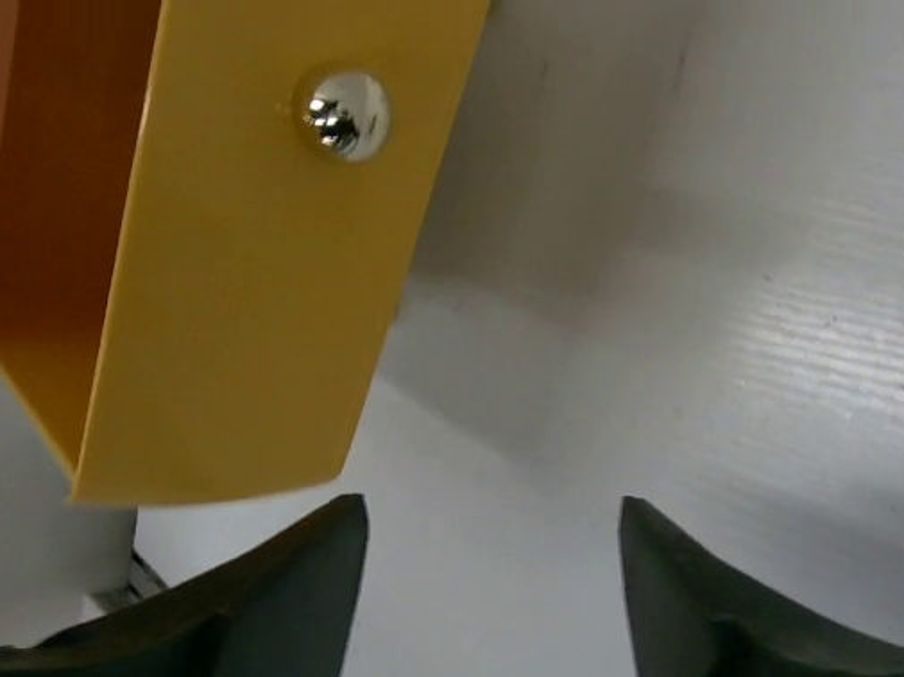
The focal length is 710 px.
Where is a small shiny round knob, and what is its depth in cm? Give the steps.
Position in the image: (341, 108)
Edges: (341, 74), (341, 158)
Apparent size = 158 − 74 = 84 px
True size ≈ 1.8 cm
Distance = focal length × true size ÷ apparent size = 710 × 1.8 ÷ 84 = 15.2 cm
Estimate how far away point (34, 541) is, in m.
0.56
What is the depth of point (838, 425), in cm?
22.5
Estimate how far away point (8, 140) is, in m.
0.21
